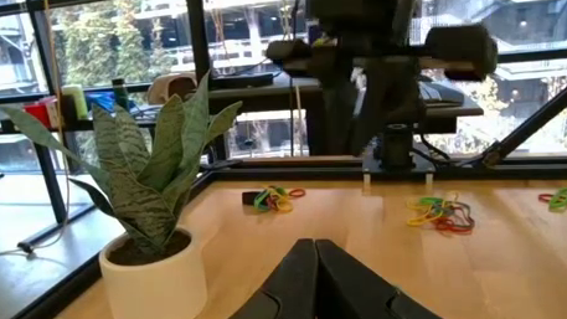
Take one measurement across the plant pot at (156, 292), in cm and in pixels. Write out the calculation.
True span ≈ 9.4 cm
Edge pixels: (105, 289), (204, 275)
Span in the image = √((204 − 105)² + (289 − 275)²) = 100 px
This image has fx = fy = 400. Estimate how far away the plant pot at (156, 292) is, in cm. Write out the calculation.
Depth = focal length × true span ÷ span in the image = 400 × 9.4 ÷ 100 = 37.6 cm
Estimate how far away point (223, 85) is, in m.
1.213
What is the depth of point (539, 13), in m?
2.467
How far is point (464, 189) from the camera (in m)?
0.661
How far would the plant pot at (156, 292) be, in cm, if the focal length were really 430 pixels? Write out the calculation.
Depth = focal length × true span ÷ span in the image = 430 × 9.4 ÷ 100 = 40.4 cm
